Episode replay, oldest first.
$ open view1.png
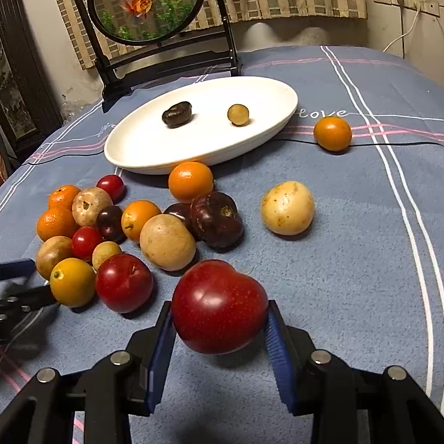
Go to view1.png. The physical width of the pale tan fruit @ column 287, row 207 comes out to 3.8 cm.
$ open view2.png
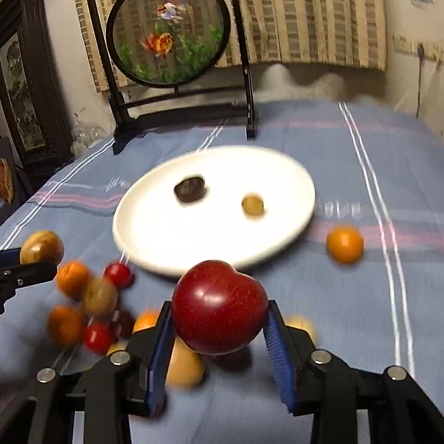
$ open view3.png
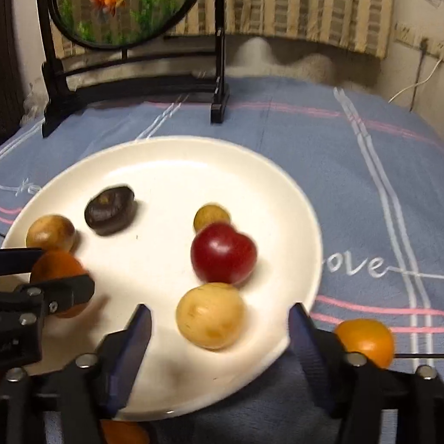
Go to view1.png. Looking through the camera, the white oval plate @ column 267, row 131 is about 22.8 cm away.
